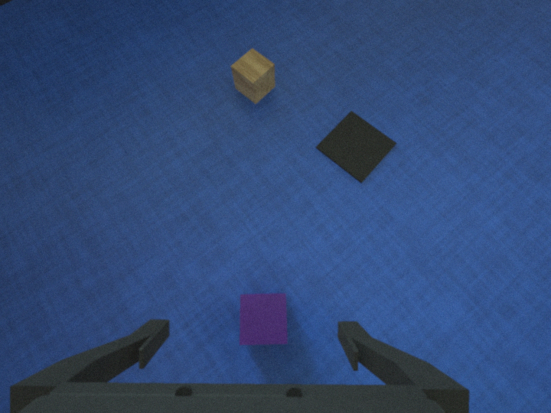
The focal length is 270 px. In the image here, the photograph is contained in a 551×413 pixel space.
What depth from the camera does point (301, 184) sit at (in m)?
0.233

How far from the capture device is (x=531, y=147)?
0.242m

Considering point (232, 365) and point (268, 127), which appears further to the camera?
point (268, 127)

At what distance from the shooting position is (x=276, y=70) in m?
0.270

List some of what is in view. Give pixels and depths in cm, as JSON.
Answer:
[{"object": "block", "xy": [263, 319], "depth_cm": 17.3}, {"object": "tile", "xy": [356, 146], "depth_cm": 24.1}, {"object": "cube", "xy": [253, 76], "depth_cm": 23.4}]

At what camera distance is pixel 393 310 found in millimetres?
202

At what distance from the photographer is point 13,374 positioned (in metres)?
0.191

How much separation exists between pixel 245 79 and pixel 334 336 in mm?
222

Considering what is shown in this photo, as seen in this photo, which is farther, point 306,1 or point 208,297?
point 306,1

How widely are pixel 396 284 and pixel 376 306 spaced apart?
2.3 centimetres

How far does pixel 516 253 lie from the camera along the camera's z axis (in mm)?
214

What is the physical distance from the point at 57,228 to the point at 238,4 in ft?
0.951

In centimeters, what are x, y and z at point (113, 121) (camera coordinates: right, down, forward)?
(-15.3, -8.1, 25.4)

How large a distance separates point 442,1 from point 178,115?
0.313m

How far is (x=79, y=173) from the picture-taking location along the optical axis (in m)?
0.237

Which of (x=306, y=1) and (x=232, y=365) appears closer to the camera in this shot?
(x=232, y=365)

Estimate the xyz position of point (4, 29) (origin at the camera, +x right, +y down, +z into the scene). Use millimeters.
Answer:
(-292, -191, 289)

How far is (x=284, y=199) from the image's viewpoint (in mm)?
229
